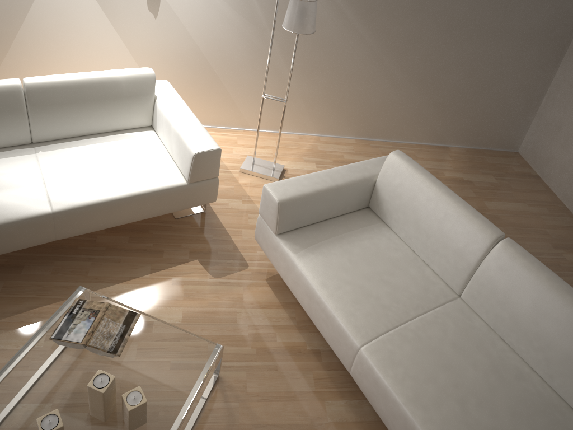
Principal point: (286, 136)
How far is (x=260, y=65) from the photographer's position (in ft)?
12.2

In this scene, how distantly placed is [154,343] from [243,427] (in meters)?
0.51

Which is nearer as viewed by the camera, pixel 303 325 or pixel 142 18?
pixel 303 325

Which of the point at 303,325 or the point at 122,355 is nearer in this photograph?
the point at 122,355

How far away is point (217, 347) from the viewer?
6.71ft

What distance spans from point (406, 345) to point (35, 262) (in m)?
1.90

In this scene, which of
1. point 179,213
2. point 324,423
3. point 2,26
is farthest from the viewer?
point 2,26

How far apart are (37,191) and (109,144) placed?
0.53m

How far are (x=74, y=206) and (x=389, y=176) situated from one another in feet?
5.33

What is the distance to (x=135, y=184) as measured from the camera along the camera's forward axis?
8.61 feet

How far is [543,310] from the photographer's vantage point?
1984mm

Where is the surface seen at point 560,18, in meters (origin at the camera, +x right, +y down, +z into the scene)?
(2.12, -0.91, 3.78)

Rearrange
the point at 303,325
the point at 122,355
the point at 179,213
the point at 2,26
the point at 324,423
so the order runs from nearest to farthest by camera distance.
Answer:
the point at 122,355 < the point at 324,423 < the point at 303,325 < the point at 179,213 < the point at 2,26

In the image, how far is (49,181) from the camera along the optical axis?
2.52m

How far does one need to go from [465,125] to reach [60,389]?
11.6ft

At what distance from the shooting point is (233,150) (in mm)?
3735

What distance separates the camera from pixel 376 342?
2.03 metres

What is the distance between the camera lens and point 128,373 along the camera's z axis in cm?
189

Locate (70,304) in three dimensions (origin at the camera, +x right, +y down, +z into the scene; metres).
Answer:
(-0.93, 0.72, 2.11)

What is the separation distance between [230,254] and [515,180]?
2519 millimetres

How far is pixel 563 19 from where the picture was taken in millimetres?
3784

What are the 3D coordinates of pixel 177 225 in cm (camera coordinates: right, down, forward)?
(-66, 54, 296)

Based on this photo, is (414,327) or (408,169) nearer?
(414,327)
